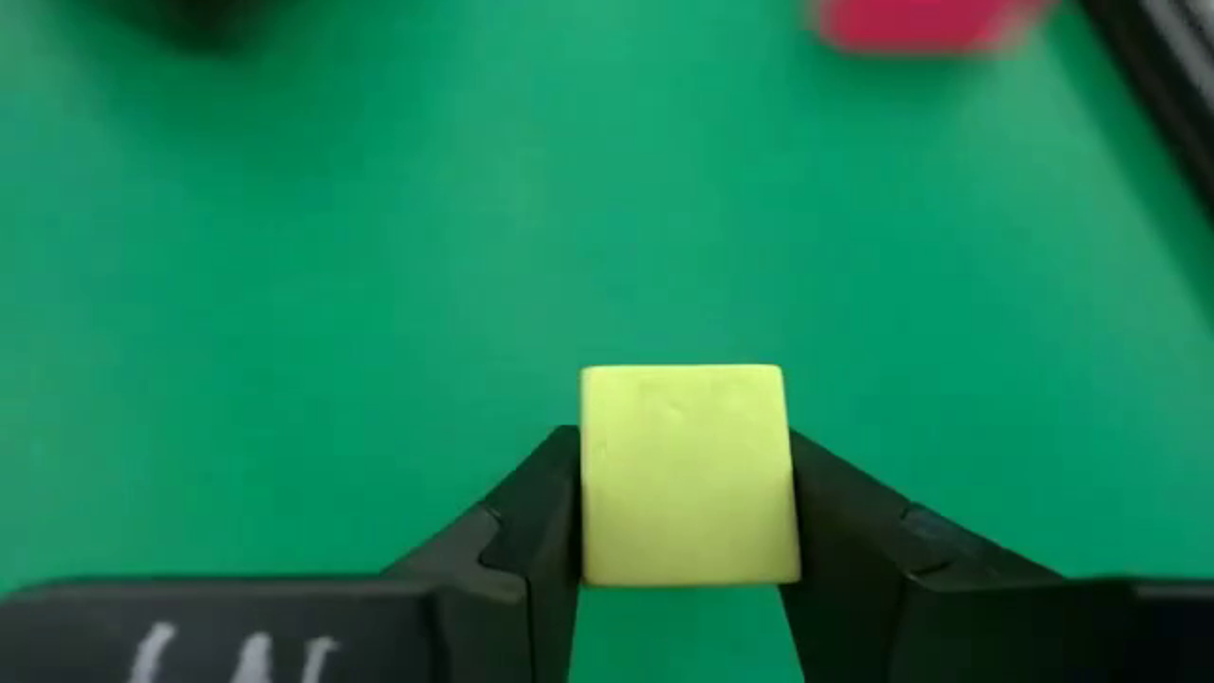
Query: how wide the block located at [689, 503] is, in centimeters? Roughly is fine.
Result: ~3 centimeters
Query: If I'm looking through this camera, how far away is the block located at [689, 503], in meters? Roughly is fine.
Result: ~0.08 meters
